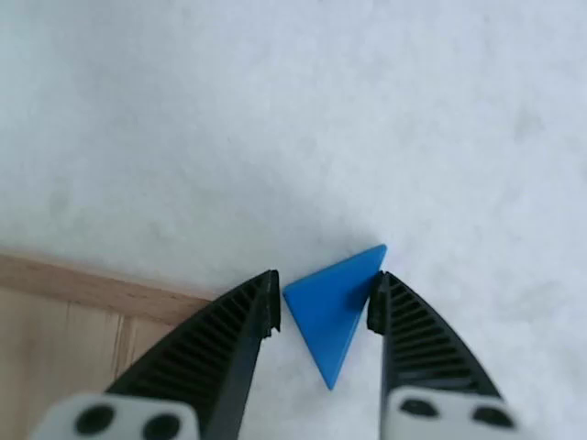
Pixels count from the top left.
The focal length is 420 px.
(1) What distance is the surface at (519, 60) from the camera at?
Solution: about 5.1 inches
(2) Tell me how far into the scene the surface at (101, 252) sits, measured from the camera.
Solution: about 6.0 inches
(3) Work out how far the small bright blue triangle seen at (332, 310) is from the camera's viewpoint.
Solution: about 5.3 inches
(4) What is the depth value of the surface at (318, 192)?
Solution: about 5.6 inches
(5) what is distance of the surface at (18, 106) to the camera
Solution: about 6.0 inches
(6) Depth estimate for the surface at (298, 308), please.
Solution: about 5.3 inches
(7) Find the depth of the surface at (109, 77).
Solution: about 5.9 inches
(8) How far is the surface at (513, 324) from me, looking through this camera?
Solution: about 5.4 inches
